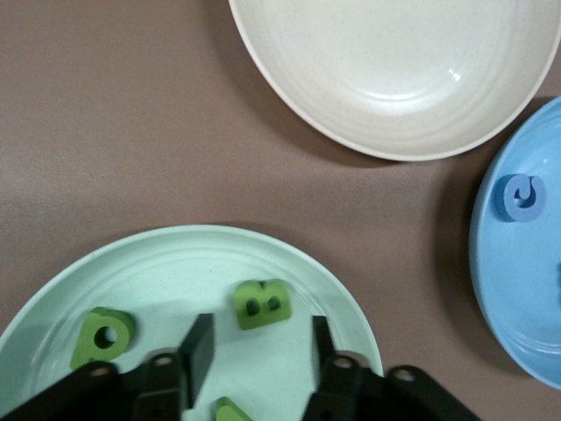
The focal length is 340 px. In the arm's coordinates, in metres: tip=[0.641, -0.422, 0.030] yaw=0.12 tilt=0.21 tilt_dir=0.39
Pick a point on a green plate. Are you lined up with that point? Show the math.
Green plate: pixel (166, 275)
Where the gripper would land: (257, 328)
Offset right in the picture ≈ -0.046 m
Offset up in the picture ≈ 0.031 m
Picture right, in the arm's axes = (cos(yaw), sin(yaw)) = (cos(0.12), sin(0.12)) = (0.993, 0.120)
Picture up, in the arm's axes = (-sin(yaw), cos(yaw)) = (-0.120, 0.993)
Move = offset right × picture right + offset up × picture up = -0.046 × (0.993, 0.120) + 0.031 × (-0.120, 0.993) = (-0.049, 0.025) m
New position = tip + move = (0.641, -0.422) + (-0.049, 0.025) = (0.592, -0.397) m
Length of the move = √((-0.049)² + 0.025²) = 0.055 m
Lined up (within 0.02 m)? 0.055 ≥ 0.02, so no
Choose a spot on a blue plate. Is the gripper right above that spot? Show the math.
Blue plate: pixel (514, 236)
Where the gripper would land: (257, 328)
Offset right in the picture ≈ 0.170 m
Offset up in the picture ≈ 0.043 m
Picture right, in the arm's axes = (cos(yaw), sin(yaw)) = (cos(0.12), sin(0.12)) = (0.993, 0.120)
Picture up, in the arm's axes = (-sin(yaw), cos(yaw)) = (-0.120, 0.993)
Move = offset right × picture right + offset up × picture up = 0.170 × (0.993, 0.120) + 0.043 × (-0.120, 0.993) = (0.164, 0.063) m
New position = tip + move = (0.641, -0.422) + (0.164, 0.063) = (0.805, -0.359) m
Length of the move = √(0.164² + 0.063²) = 0.176 m
Lined up (within 0.02 m)? 0.176 ≥ 0.02, so no
